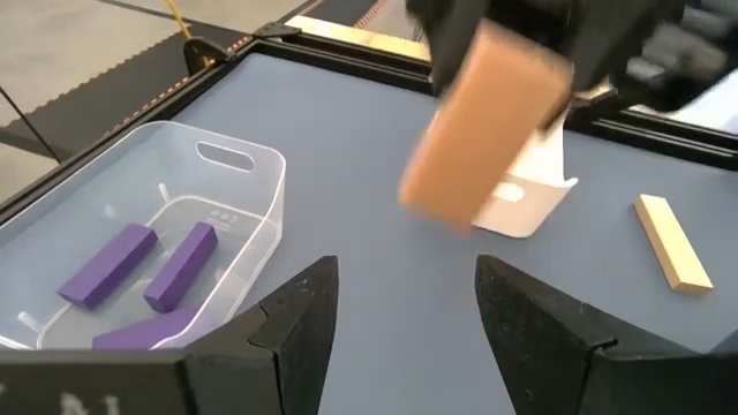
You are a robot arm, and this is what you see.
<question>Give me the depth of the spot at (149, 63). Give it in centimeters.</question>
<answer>Estimated at 212 centimeters.</answer>
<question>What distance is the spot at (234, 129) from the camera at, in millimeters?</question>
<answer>About 450 millimeters.</answer>
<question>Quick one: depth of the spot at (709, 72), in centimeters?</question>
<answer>It's 15 centimeters away.</answer>
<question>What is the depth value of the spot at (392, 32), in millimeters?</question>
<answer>Around 2734 millimeters.</answer>
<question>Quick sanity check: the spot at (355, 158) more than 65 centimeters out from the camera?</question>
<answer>No.</answer>
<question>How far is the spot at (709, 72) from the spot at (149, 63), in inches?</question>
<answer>About 100 inches, straight-line.</answer>
